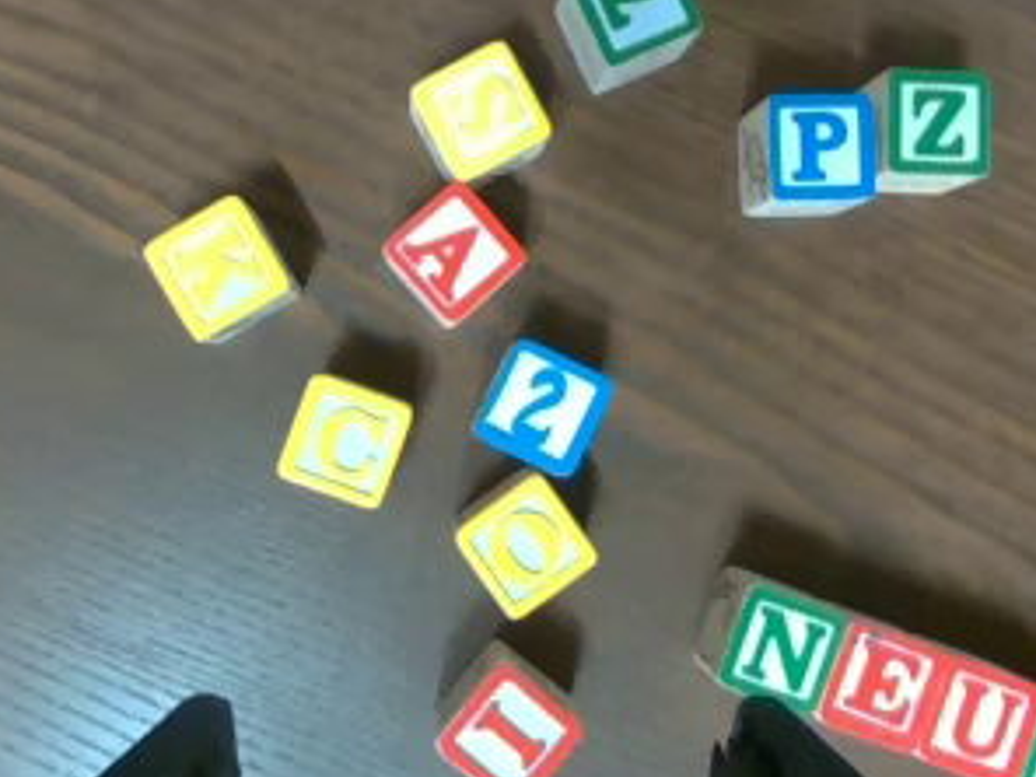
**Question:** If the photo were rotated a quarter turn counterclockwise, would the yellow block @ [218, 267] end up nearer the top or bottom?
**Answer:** bottom

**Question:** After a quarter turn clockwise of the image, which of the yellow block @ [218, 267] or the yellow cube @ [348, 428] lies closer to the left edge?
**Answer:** the yellow cube

